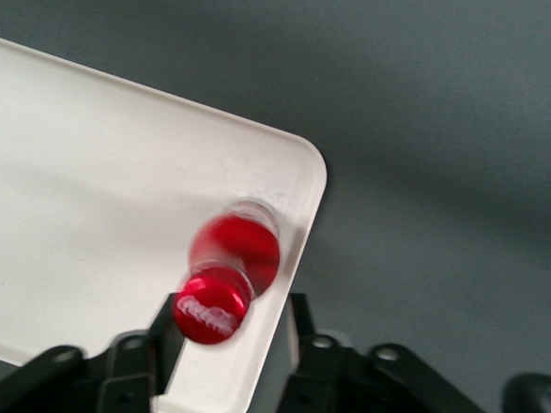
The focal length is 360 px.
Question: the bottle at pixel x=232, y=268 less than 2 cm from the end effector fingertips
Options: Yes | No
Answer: No

